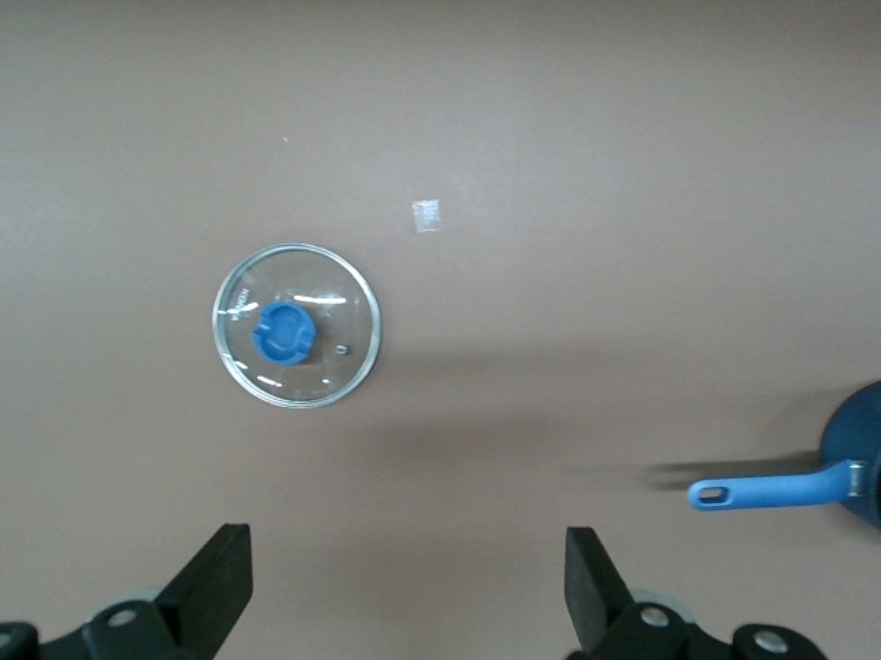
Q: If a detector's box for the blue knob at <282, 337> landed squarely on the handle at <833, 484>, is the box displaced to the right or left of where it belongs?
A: Right
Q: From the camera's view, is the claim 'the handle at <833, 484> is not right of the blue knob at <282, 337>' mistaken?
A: Yes
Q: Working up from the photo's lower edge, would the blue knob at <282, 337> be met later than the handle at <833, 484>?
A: Yes
